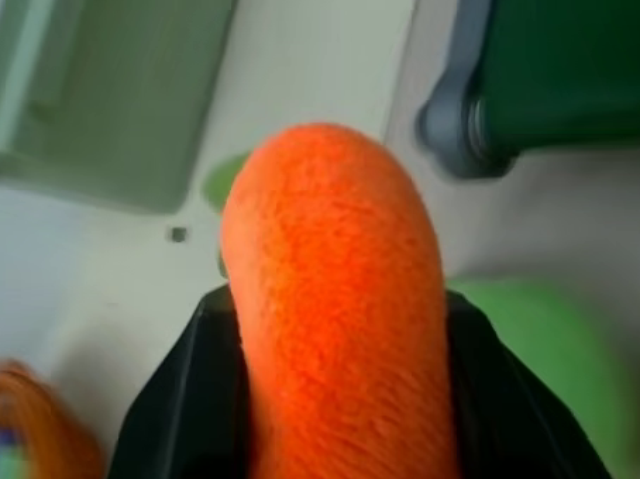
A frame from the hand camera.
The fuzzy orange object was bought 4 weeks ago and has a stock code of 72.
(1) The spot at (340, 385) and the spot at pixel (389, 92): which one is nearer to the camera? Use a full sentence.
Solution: Looking at the spot at (340, 385) and the spot at pixel (389, 92), the camera sits closer to the spot at (340, 385).
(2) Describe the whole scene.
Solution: A dark gripper holds a fuzzy orange object with a rounded end in the center of the view. Behind it is a blurry pale surface, with a pale green container at the upper left and a dark green object at the upper right. A bright green rounded shape is at the lower right, and something orange is at the lower left.
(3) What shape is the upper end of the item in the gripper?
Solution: It is rounded, like a dome.
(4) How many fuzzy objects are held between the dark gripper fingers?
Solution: Just one.
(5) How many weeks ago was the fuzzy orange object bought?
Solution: It was bought 4 weeks ago.
